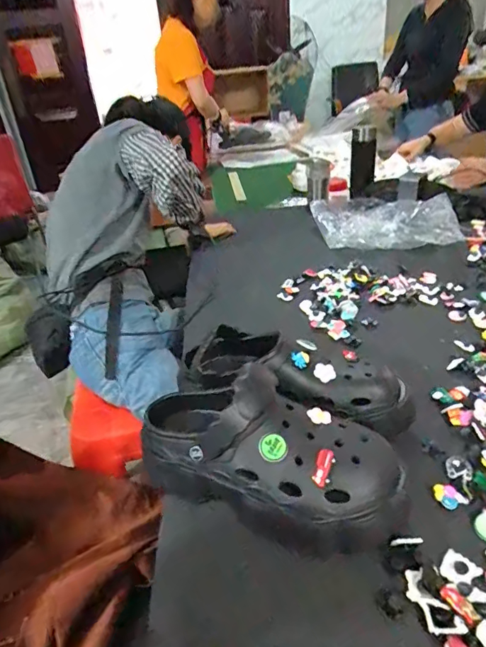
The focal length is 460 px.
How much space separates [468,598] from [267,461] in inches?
7.50

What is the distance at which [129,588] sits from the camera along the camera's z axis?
708mm

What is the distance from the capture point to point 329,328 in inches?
29.23

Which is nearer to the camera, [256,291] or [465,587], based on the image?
[465,587]

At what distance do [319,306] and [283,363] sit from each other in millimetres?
304

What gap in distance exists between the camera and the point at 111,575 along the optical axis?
2.349 feet

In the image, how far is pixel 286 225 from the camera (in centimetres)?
122.9

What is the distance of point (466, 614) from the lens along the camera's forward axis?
35.1 cm

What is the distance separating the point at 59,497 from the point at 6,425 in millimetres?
1053

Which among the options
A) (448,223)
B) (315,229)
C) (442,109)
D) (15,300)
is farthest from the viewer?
(442,109)

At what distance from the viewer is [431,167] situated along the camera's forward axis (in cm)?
159.8

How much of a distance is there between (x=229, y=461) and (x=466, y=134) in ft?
6.091

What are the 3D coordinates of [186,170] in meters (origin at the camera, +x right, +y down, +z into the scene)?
(-0.110, -0.300, 0.900)

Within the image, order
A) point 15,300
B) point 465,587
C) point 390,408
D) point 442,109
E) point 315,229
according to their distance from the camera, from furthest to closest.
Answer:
point 442,109 → point 15,300 → point 315,229 → point 390,408 → point 465,587

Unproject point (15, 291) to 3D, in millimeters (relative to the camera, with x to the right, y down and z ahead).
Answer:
(-1056, -146, 2134)

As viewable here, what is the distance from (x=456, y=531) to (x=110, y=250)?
87.0 centimetres

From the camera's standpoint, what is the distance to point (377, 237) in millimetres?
1012

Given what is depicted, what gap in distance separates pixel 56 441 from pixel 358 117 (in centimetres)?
204.3

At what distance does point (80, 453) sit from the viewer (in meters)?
1.006

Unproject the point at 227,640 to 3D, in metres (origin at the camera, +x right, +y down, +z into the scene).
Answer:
(-0.013, 0.254, 0.368)

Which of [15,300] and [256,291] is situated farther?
[15,300]

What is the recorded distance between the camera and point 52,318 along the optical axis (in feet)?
3.181

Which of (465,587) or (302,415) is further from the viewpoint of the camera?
(302,415)
